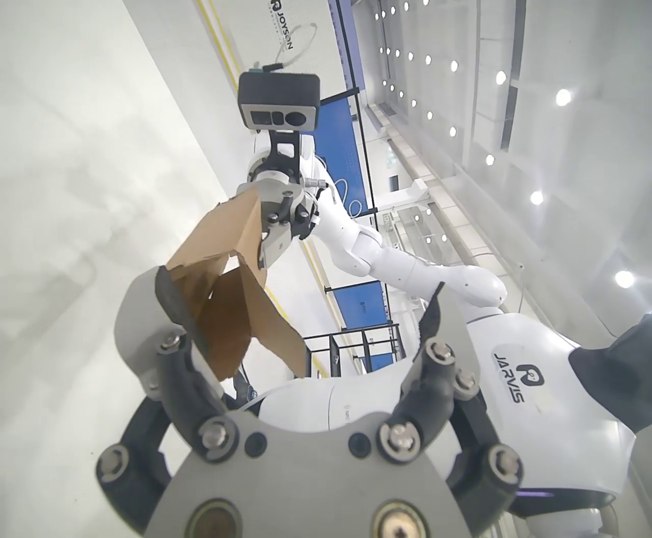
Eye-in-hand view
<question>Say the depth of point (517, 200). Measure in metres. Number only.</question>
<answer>3.947</answer>
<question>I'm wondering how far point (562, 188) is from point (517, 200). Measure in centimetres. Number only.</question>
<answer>81.9</answer>
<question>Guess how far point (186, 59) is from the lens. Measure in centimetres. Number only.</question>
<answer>163.6</answer>
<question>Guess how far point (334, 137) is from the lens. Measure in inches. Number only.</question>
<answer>110.3</answer>
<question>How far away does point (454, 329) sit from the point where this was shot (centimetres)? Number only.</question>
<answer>9.2</answer>
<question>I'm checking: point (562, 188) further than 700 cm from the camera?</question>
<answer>no</answer>
